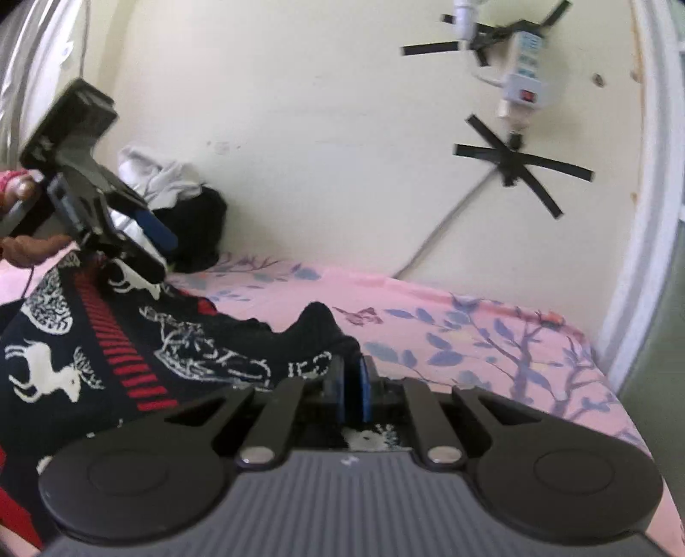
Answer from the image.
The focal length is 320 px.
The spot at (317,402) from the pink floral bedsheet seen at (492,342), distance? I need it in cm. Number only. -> 37.6
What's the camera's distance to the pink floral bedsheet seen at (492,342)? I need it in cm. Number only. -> 39.9
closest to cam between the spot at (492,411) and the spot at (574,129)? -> spot at (492,411)
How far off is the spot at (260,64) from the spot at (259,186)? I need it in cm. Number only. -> 24.0
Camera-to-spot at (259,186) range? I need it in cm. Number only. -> 54.4
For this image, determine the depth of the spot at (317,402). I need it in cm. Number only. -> 8.5
